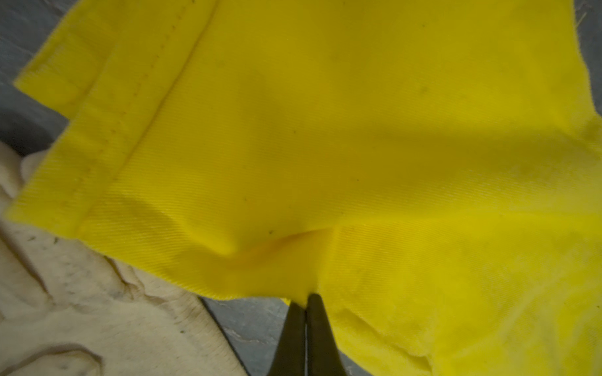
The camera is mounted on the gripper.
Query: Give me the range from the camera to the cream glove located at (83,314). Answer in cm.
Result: 11.5
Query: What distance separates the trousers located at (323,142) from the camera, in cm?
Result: 10.1
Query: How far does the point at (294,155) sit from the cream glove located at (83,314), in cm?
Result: 13.4
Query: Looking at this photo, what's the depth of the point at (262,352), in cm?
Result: 16.0
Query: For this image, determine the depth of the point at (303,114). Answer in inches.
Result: 3.8
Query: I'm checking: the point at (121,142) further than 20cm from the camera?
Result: Nope
